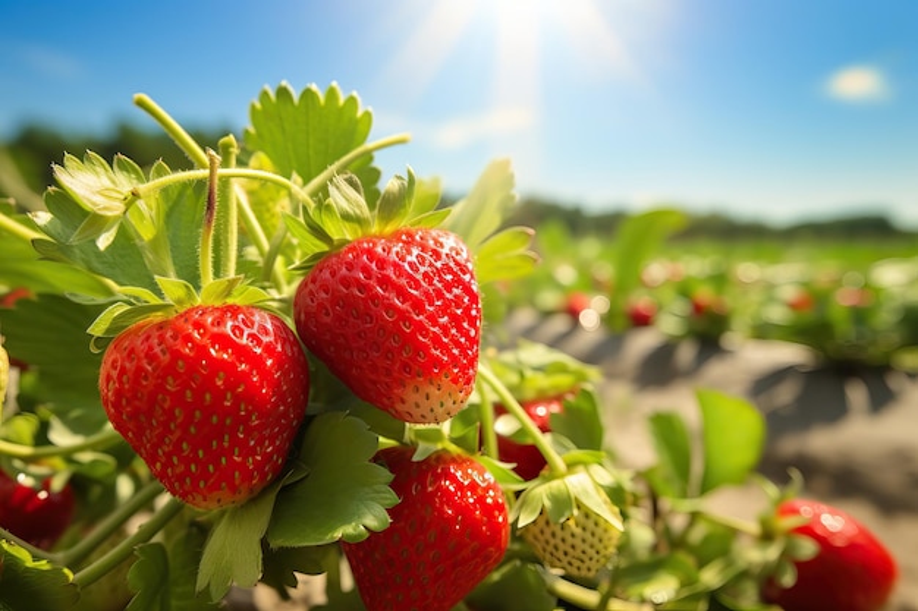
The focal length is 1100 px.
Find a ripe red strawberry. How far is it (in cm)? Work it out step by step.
Location: (208, 399)
Opposite edges: (109, 346), (291, 443)
Span in the image = sqrt((291 - 109)^2 + (443 - 346)^2) = 206 px
Physical span: about 3.4 cm
Distance from the camera = focal length * physical span / span in the image = 1100 * 3.4 / 206 = 18.2 cm
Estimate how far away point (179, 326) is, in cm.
18.2
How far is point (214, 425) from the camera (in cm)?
18.2
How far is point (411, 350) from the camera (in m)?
0.188
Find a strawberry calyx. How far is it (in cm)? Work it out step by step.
Location: (169, 304)
Opposite edges: (87, 330), (261, 289)
Span in the image = sqrt((261 - 87)^2 + (330 - 289)^2) = 179 px
Physical span: about 3.0 cm
Distance from the camera = focal length * physical span / span in the image = 1100 * 3.0 / 179 = 18.4 cm
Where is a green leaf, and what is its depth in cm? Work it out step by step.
Location: (311, 132)
Opposite edges: (250, 110), (379, 170)
Span in the image = sqrt((379 - 250)^2 + (170 - 110)^2) = 142 px
Physical span: about 3.0 cm
Distance from the camera = focal length * physical span / span in the image = 1100 * 3.0 / 142 = 23.2 cm
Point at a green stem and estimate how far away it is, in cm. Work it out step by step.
Location: (220, 173)
Opposite edges: (134, 188), (296, 185)
Span in the image = sqrt((296 - 134)^2 + (188 - 185)^2) = 162 px
Physical span: about 2.7 cm
Distance from the camera = focal length * physical span / span in the image = 1100 * 2.7 / 162 = 18.3 cm
